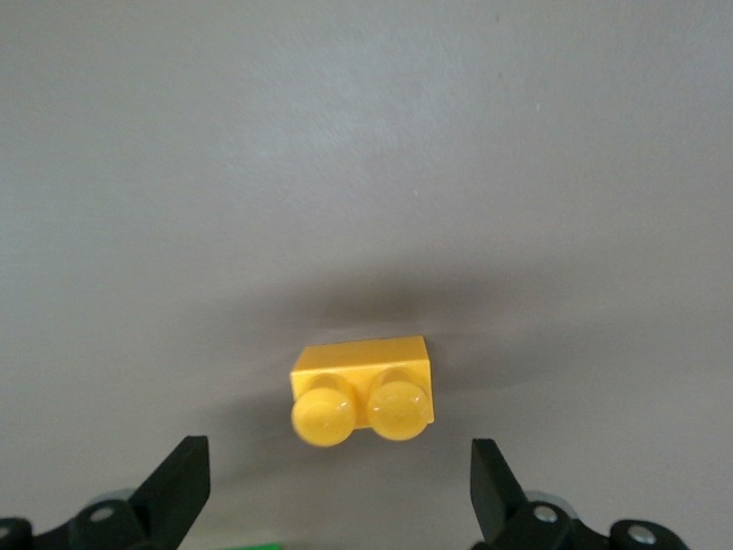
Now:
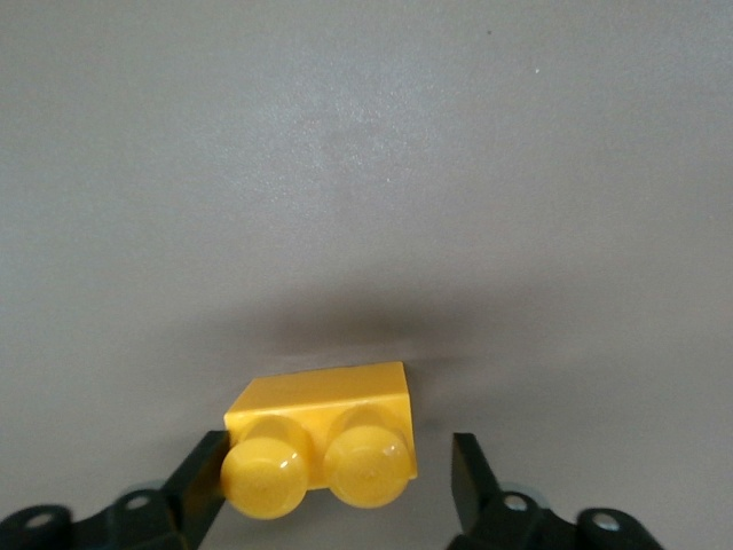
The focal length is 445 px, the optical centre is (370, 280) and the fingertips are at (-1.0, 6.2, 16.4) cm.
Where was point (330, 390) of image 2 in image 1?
[368, 356]
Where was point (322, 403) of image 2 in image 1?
[363, 365]
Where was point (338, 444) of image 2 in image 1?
[377, 394]
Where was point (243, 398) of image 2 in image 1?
[302, 360]
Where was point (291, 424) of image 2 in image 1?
[341, 380]
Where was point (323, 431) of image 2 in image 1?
[365, 385]
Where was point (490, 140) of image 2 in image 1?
[498, 162]
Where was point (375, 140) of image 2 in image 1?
[405, 161]
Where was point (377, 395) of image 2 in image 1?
[404, 360]
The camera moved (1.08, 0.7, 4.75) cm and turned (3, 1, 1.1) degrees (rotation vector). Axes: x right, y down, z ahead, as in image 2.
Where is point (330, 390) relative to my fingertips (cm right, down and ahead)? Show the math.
Match in image 1: (368, 356)
Lens distortion: small
With the camera's turn undone = (368, 356) rotated by (-3, -1, -1.1) degrees = (362, 380)
Shift in x = 362 - 330 = 32 px
Pixels from centre = 362 - 370 = -8 px
Depth = (focal length · move right - pixels from centre · move ahead) / shift = (445 · 1.08 - (-8) · 4.75) / 32 = (480.6 - (-38)) / 32 = 518.6 / 32 = 16.2 cm
Right of the camera = (x - centre x) · depth / focal length = (330 - 370) · 16.2 / 445 = -1.5 cm
Down from the camera = (y - centre y) · depth / focal length = (390 - 280) · 16.2 / 445 = 4.0 cm
Offset = (right, down, depth) - fingertips = (-1.5, 4.0, 16.2) - (-1.0, 6.2, 16.4) = (-0.5, -2.2, -0.2) cm
Would closing now pinch that exact spot? no
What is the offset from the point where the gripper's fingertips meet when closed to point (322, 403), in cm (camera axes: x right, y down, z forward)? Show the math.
Match in image 1: (363, 365)
Lens distortion: small
With the camera's turn undone = (363, 365) rotated by (-3, -1, -1.1) degrees = (357, 390)
Shift in x = 357 - 322 = 35 px
Pixels from centre = 357 - 370 = -13 px
Depth = (focal length · move right - pixels from centre · move ahead) / shift = (445 · 1.08 - (-13) · 4.75) / 35 = (480.6 - (-61.75)) / 35 = 542.35 / 35 = 15.5 cm
Right of the camera = (x - centre x) · depth / focal length = (322 - 370) · 15.5 / 445 = -1.7 cm
Down from the camera = (y - centre y) · depth / focal length = (403 - 280) · 15.5 / 445 = 4.3 cm
Offset = (right, down, depth) - fingertips = (-1.7, 4.3, 15.5) - (-1.0, 6.2, 16.4) = (-0.7, -1.9, -0.9) cm
Would closing now pinch that exact spot? no
